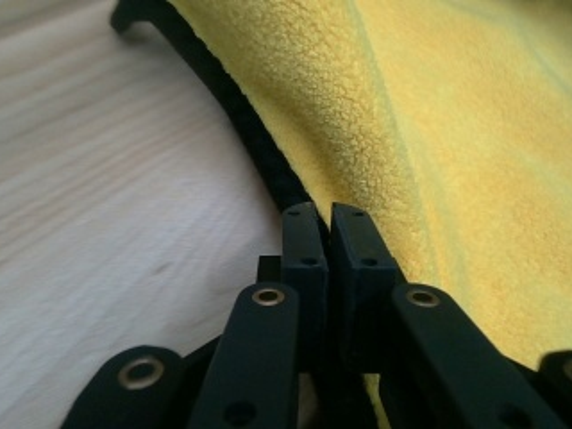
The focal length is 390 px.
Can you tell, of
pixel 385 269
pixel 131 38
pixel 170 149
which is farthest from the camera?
pixel 131 38

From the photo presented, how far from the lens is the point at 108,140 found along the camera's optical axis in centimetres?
13.4

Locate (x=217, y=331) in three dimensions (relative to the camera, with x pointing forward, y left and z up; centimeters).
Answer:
(10.7, 1.9, -3.2)

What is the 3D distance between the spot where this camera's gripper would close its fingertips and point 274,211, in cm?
1.9

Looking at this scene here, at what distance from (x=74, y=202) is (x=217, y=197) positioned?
44 millimetres

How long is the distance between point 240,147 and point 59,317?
0.254 ft

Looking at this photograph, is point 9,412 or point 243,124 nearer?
point 9,412

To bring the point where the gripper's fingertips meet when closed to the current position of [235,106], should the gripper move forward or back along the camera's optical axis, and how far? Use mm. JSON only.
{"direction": "forward", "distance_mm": 28}

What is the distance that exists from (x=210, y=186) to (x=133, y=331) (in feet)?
0.168

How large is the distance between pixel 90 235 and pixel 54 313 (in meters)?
0.024

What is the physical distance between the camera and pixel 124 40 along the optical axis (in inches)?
6.33

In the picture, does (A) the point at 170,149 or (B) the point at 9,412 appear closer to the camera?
(B) the point at 9,412

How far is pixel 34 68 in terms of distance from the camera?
0.145 metres

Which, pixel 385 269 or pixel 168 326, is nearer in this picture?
pixel 385 269

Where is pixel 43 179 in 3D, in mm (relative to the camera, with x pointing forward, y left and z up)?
(122, 77, 11)

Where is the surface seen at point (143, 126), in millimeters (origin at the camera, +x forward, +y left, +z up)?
(139, 51, 32)

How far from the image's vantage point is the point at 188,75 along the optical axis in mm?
156

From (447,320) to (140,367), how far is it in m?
0.048

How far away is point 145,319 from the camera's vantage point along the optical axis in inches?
4.17

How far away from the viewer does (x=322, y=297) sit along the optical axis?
76 mm

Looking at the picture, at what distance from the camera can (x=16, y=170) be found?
0.122m

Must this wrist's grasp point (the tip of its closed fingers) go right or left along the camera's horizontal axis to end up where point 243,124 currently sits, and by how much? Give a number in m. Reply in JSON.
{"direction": "left", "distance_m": 0.024}

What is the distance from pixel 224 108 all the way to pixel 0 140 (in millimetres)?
75

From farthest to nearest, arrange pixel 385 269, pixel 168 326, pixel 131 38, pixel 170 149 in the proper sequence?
1. pixel 131 38
2. pixel 170 149
3. pixel 168 326
4. pixel 385 269

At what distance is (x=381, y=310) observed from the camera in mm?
73

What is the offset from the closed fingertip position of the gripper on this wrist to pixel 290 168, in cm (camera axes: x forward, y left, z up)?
(0.0, 0.8, 2.1)

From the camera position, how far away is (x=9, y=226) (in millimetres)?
113
